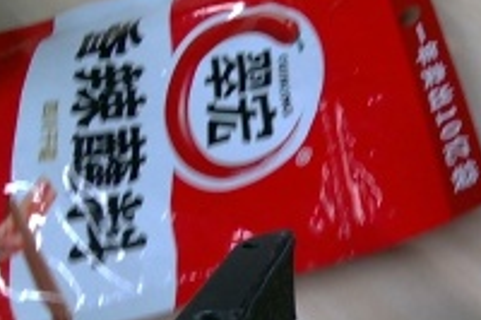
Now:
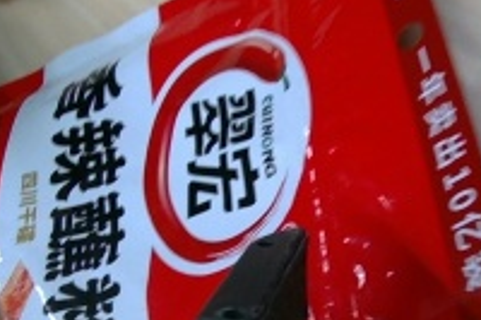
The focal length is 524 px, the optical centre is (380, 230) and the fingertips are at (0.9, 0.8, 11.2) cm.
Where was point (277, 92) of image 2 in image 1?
[292, 52]
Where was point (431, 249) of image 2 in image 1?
[427, 167]
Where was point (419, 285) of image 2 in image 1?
[416, 191]
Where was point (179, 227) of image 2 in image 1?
[199, 153]
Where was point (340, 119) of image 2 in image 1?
[349, 74]
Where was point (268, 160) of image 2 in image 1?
[285, 101]
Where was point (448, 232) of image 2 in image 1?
[440, 154]
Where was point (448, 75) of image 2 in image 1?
[440, 43]
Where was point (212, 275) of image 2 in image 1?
[233, 192]
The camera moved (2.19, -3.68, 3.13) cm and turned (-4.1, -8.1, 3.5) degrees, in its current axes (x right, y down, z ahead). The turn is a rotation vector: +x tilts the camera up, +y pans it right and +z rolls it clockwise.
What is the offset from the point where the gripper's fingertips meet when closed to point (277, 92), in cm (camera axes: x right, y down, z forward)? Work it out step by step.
Match in image 1: (292, 52)
Lens distortion: small
Without the rotation = (292, 52) rotated by (4.1, 8.1, -3.5) degrees = (354, 16)
Shift in x = 354 - 277 = 77 px
Pixels from centre = 354 - 380 = -26 px
Depth = (focal length · move right - pixels from centre · move ahead) / shift = (524 · 2.19 - (-26) · 3.13) / 77 = (1147.56 - (-81.38)) / 77 = 1228.94 / 77 = 16.0 cm
Right of the camera = (x - centre x) · depth / focal length = (277 - 380) · 16.0 / 524 = -3.1 cm
Down from the camera = (y - centre y) · depth / focal length = (92 - 230) · 16.0 / 524 = -4.2 cm
Offset = (right, down, depth) - fingertips = (-3.1, -4.2, 16.0) - (0.9, 0.8, 11.2) = (-4.0, -5.0, 4.8) cm
Between the fingers? no
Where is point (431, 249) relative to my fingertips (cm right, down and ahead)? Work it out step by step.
Match in image 1: (427, 167)
Lens distortion: small
Without the rotation = (427, 167) rotated by (4.1, 8.1, -3.5) degrees = (499, 121)
Shift in y = 121 - 249 = -128 px
Pixels from centre = 121 - 230 = -109 px
Depth = (focal length · move down - pixels from centre · move ahead) / shift = (524 · (-3.68) - (-109) · 3.13) / (-128) = (-1928.32 - (-341.17)) / (-128) = -1587.15 / (-128) = 12.4 cm
Right of the camera = (x - centre x) · depth / focal length = (431 - 380) · 12.4 / 524 = 1.2 cm
Down from the camera = (y - centre y) · depth / focal length = (249 - 230) · 12.4 / 524 = 0.4 cm
Offset = (right, down, depth) - fingertips = (1.2, 0.4, 12.4) - (0.9, 0.8, 11.2) = (0.3, -0.4, 1.2) cm
Between the fingers? maybe
